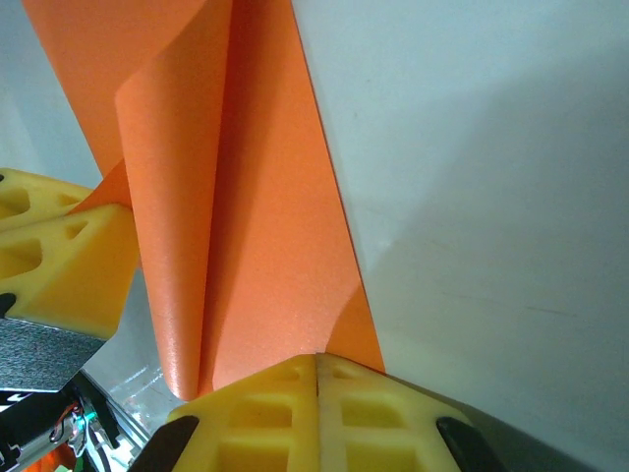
Q: Say which is nearer to the lens: the spot at pixel column 311, row 204 or the spot at pixel column 60, row 129.
A: spot at pixel column 311, row 204
Q: How far from the spot at pixel column 301, row 188 is the spot at pixel column 576, row 128? In m, please. Round it. Leave out the unit.
A: 0.04
Q: Compared with the spot at pixel column 301, row 188, is the spot at pixel column 125, row 366 closer to the camera?
A: no
Q: Guess how far the spot at pixel column 328, row 164 is from the lens. In m, please. Round it. Leave out the unit.
A: 0.07
Q: Checking: how far is the spot at pixel column 576, row 128 from my camera right now? In m, please. Round it. Leave out the unit.
A: 0.04
Q: Determine whether the spot at pixel column 383, row 394 is positioned at a distance of less than 0.098 m from the camera.
A: yes
